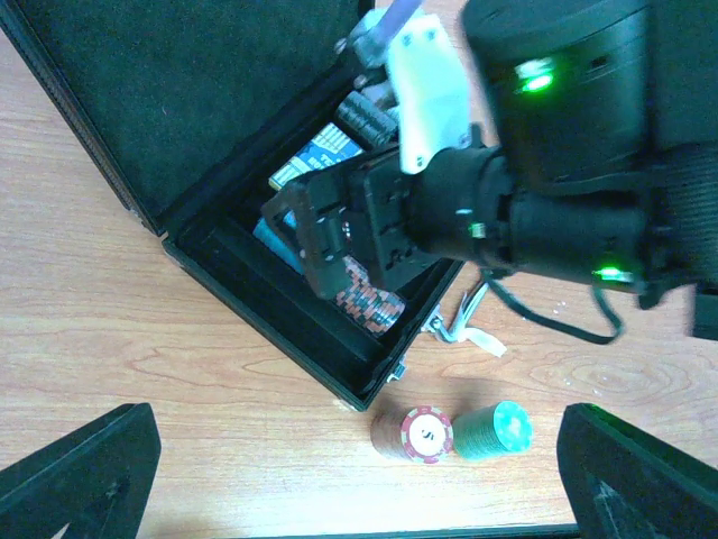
### Find the real distance, not the image one, between point 149,221 and point 256,337. Reply in plain English.
Point 256,337 lies at a distance from point 149,221 of about 12.3 cm.

### Find the real distance, not the image one, between point 358,500 and point 373,245. Reply in plain English.
Point 373,245 lies at a distance from point 358,500 of about 23.6 cm.

### Find the real distance, not the image one, between point 506,148 and point 544,508. Reply in plain English.
Point 544,508 lies at a distance from point 506,148 of about 37.0 cm.

### Which object has the greater depth, point 506,148 or point 256,337? Reply in plain English.
Comparing point 256,337 and point 506,148, the more distant object is point 256,337.

